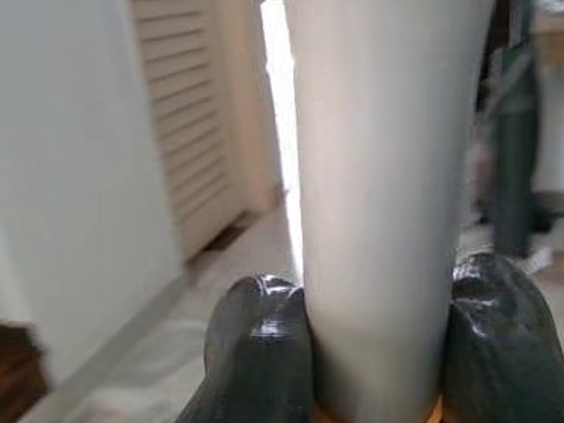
The distance between the camera and the spot at pixel (438, 189) comes out to seven centimetres.
Seen from the camera, the spot at pixel (434, 347) lies at a depth of eight centimetres.
The spot at pixel (444, 201) appears at a camera distance of seven centimetres.
By my estimate, the spot at pixel (392, 76) is seven centimetres from the camera.
The spot at pixel (472, 9) has a depth from the camera of six centimetres.
